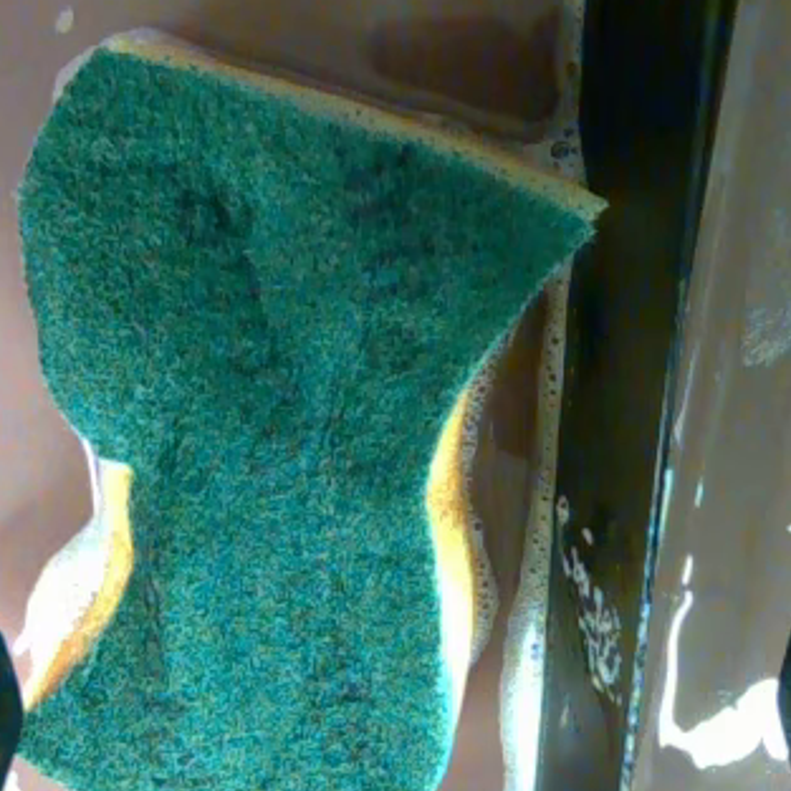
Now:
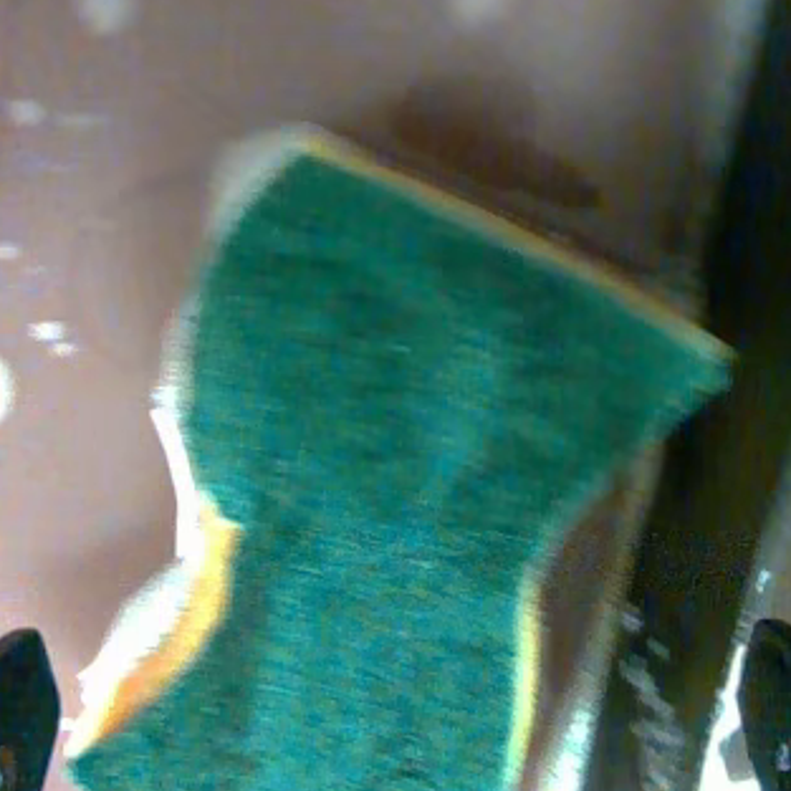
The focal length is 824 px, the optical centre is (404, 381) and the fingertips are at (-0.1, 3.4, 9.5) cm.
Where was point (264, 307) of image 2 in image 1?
[96, 224]
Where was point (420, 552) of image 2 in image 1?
[314, 466]
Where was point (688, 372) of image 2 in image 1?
[556, 232]
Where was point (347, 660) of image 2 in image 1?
[260, 589]
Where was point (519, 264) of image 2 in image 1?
[358, 140]
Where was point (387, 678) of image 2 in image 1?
[306, 602]
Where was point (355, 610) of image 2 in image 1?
[258, 537]
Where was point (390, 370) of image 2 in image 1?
[244, 274]
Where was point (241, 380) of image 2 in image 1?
[85, 307]
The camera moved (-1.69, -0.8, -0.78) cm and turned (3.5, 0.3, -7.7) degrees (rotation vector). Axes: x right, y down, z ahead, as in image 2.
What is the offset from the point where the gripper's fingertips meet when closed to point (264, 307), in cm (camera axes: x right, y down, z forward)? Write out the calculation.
Match in image 1: (96, 224)
Lens distortion: small
Without the rotation = (96, 224) rotated by (-3.5, -0.3, 7.7) degrees = (115, 236)
Parallax in x = 115 - 264 = -149 px
Pixels from centre = 115 - 404 = -289 px
Depth = (focal length × move right - pixels from centre × move ahead) / parallax = (824 × (-1.69) - (-289) × (-0.78)) / (-149) = (-1392.56 - 225.42) / (-149) = -1617.98 / (-149) = 10.9 cm
Right of the camera = (x - centre x) × depth / focal length = (264 - 404) × 10.9 / 824 = -1.9 cm
Down from the camera = (y - centre y) × depth / focal length = (307 - 381) × 10.9 / 824 = -1.0 cm
Offset = (right, down, depth) - fingertips = (-1.9, -1.0, 10.9) - (-0.1, 3.4, 9.5) = (-1.8, -4.4, 1.4) cm
If I closed now, would that point be between the fingertips? no
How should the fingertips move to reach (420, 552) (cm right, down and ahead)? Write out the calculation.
Match in image 1: (314, 466)
Lens distortion: small
Without the rotation = (314, 466) rotated by (-3.5, -0.3, 7.7) degrees = (295, 504)
Parallax in x = 295 - 420 = -125 px
Pixels from centre = 295 - 404 = -109 px
Depth = (focal length × move right - pixels from centre × move ahead) / parallax = (824 × (-1.69) - (-109) × (-0.78)) / (-125) = (-1392.56 - 85.02) / (-125) = -1477.58 / (-125) = 11.8 cm
Right of the camera = (x - centre x) × depth / focal length = (420 - 404) × 11.8 / 824 = 0.2 cm
Down from the camera = (y - centre y) × depth / focal length = (552 - 381) × 11.8 / 824 = 2.4 cm
Offset = (right, down, depth) - fingertips = (0.2, 2.4, 11.8) - (-0.1, 3.4, 9.5) = (0.3, -1.0, 2.3) cm
If I closed now, would that point be between the fingertips? no
